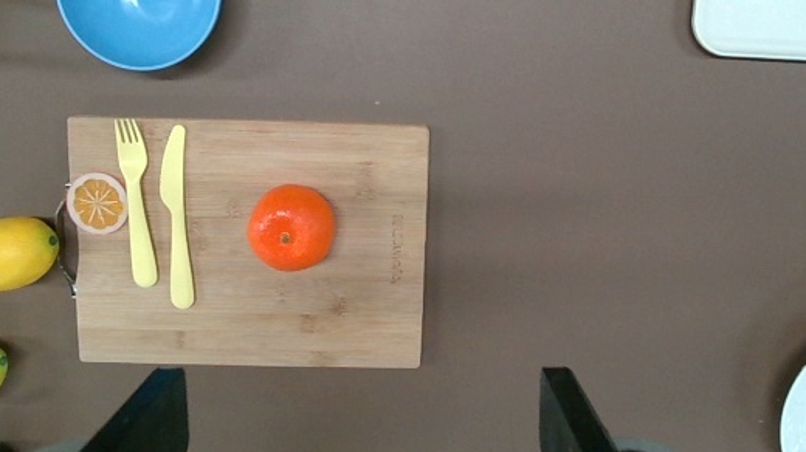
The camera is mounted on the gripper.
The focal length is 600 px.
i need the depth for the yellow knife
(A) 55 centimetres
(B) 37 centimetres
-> (A)
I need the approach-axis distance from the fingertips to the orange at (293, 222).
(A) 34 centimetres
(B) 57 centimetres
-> (A)
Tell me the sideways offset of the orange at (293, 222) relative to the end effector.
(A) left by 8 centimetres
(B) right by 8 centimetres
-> (A)
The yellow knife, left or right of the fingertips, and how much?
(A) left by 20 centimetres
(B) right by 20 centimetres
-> (A)
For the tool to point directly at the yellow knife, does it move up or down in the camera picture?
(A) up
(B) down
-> (A)
